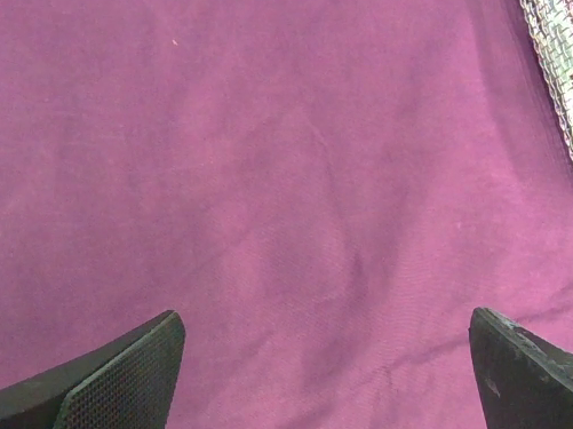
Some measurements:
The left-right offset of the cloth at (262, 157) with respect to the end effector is 3.6 cm to the left.
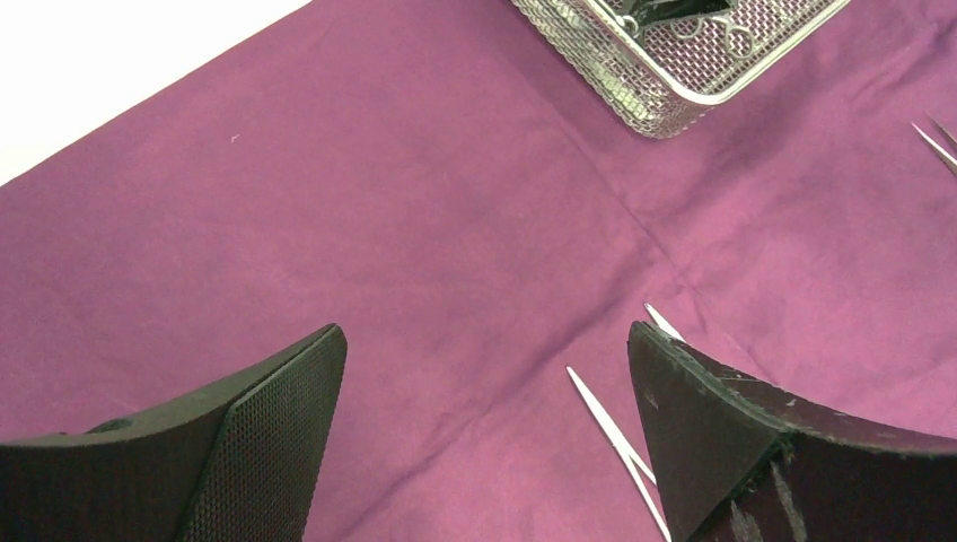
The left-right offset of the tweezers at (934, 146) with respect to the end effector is 33.8 cm to the right.
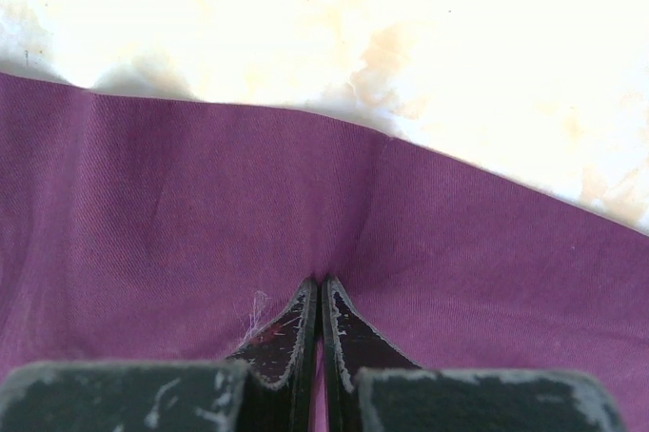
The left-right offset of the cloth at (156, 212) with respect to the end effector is 5.4 cm to the left.
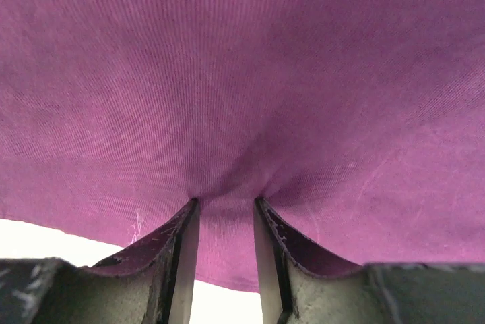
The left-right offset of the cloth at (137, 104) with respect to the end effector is 3.3 cm to the left.
